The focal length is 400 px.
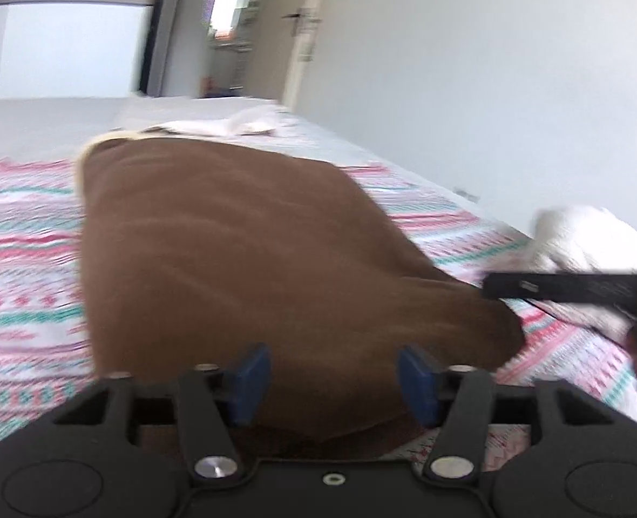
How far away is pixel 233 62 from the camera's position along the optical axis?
4.005 m

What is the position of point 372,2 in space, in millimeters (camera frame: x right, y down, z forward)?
(260, -1295, 1714)

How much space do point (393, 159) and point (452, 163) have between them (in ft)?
1.054

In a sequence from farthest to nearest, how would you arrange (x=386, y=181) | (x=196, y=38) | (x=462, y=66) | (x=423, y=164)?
(x=196, y=38) → (x=423, y=164) → (x=462, y=66) → (x=386, y=181)

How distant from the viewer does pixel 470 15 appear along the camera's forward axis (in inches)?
52.74

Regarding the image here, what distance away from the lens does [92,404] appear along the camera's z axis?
8.3 centimetres

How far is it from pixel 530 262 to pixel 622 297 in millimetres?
317

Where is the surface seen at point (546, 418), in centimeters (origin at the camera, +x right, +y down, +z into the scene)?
(5.0, 3.5, 7.2)

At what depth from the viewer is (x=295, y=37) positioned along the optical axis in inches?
82.37

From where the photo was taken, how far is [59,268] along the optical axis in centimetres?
36.1

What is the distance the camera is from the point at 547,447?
5.9 centimetres

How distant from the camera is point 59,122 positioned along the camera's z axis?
90.0 centimetres

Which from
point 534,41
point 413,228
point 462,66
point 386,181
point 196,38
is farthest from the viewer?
point 196,38

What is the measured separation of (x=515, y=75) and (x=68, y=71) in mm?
2119

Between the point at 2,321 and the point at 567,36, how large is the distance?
1643 millimetres

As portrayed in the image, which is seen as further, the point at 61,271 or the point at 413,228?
the point at 413,228

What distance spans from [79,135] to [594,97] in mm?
1566

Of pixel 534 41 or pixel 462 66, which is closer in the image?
pixel 534 41

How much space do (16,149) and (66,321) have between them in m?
0.655

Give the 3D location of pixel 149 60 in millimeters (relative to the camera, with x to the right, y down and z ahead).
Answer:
(-956, -1104, 1906)

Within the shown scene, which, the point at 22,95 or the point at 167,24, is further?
the point at 167,24

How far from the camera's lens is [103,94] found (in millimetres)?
1829

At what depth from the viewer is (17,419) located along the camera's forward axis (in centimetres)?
20.6
